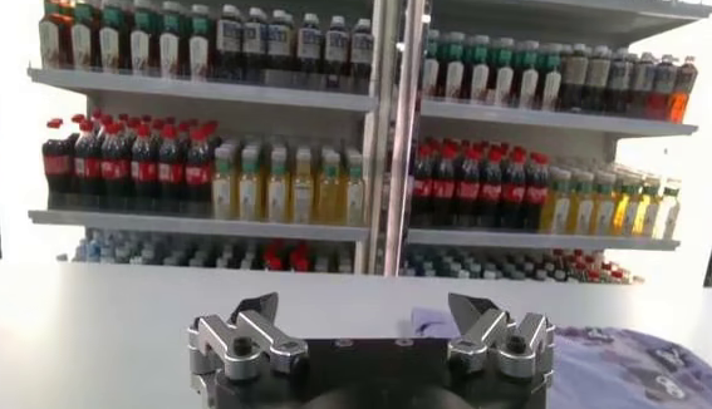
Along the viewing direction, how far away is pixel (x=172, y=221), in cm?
Roughly 107.7 centimeters from the viewpoint.

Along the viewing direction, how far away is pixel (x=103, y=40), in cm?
Roughly 101.9 centimeters from the viewpoint.

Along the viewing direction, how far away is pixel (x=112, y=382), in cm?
Roughly 35.0 centimeters from the viewpoint.

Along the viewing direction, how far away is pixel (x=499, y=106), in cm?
Roughly 119.2 centimeters from the viewpoint.

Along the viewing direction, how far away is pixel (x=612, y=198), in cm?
Roughly 126.3 centimeters from the viewpoint.

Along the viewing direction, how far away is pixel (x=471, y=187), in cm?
Roughly 120.2 centimeters from the viewpoint.

